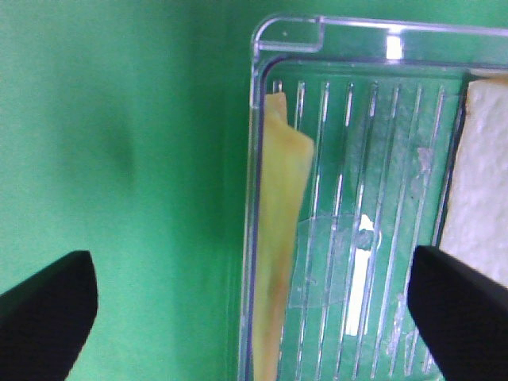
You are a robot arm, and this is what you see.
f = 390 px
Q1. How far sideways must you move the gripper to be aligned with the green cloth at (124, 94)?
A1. 5.2 cm left, more or less.

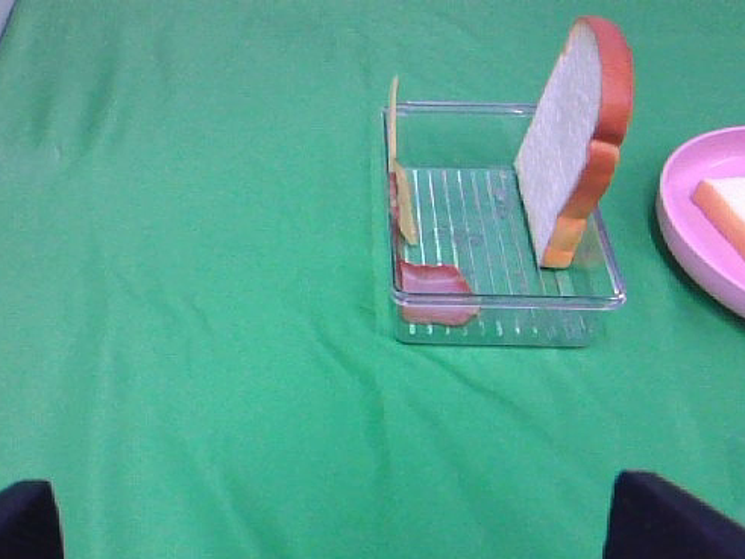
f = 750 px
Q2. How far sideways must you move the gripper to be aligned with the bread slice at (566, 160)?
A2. 15.0 cm right, more or less.

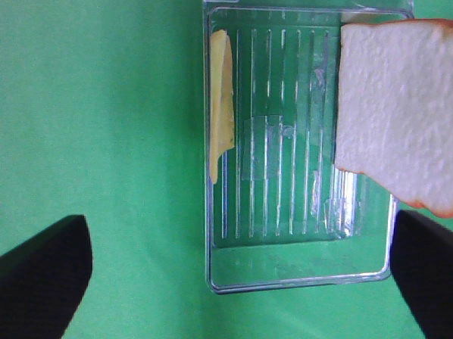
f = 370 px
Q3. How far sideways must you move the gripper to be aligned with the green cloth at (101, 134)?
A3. 9.7 cm left, more or less.

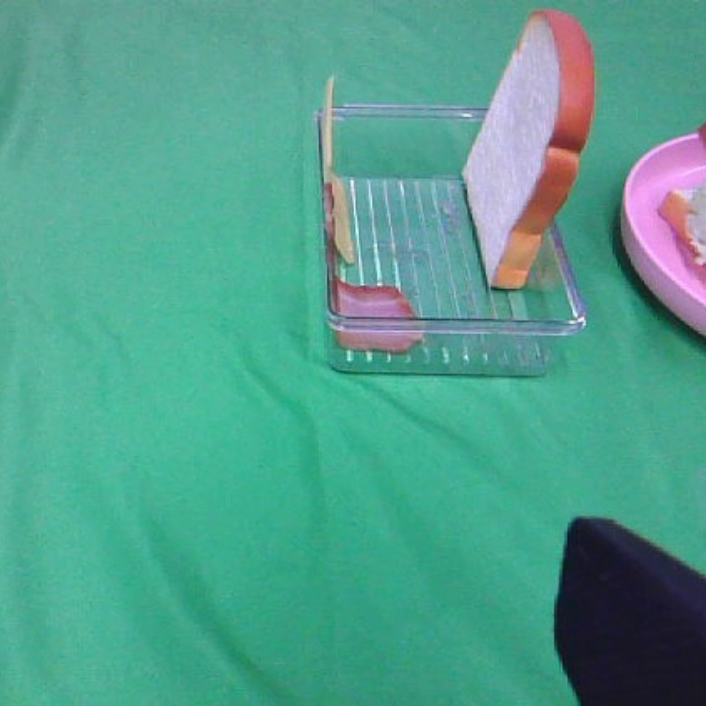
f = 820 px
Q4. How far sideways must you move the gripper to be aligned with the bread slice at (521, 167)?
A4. 15.3 cm right, more or less.

